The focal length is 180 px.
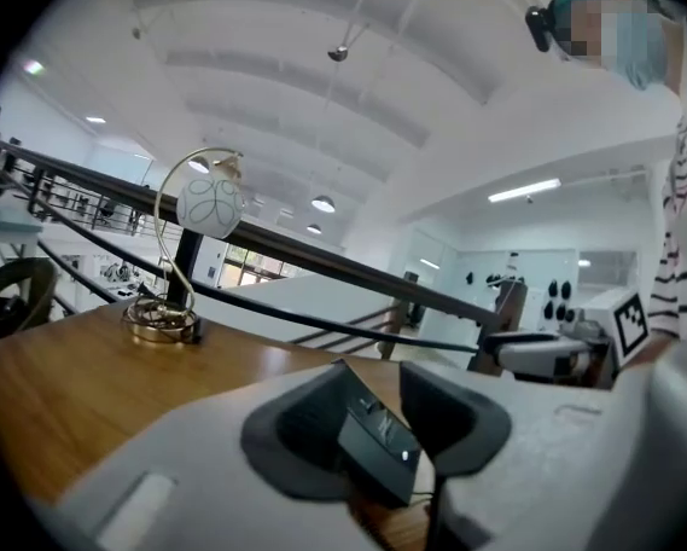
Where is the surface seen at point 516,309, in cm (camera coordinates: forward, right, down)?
(100.3, 127.8, 26.3)

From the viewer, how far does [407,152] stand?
3.361 metres

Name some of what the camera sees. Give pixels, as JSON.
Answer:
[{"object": "phone", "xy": [378, 445]}]

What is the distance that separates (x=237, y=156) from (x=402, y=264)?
3624 mm

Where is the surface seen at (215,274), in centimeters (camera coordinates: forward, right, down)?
(608.9, -467.2, -2.3)

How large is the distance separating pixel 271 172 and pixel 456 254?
6.182 meters

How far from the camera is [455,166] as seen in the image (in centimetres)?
194.9

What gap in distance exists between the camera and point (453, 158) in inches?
79.30

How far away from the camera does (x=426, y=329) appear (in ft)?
14.941

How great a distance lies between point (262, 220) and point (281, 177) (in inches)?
67.84

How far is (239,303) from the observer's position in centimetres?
56.3

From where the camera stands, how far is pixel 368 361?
534mm

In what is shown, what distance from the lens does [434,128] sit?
2.565 metres

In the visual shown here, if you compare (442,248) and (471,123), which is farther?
(442,248)

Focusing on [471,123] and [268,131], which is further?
[268,131]

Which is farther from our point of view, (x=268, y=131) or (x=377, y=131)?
(x=268, y=131)

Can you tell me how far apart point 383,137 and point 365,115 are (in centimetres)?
59.1

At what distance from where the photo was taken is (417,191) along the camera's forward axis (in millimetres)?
2779
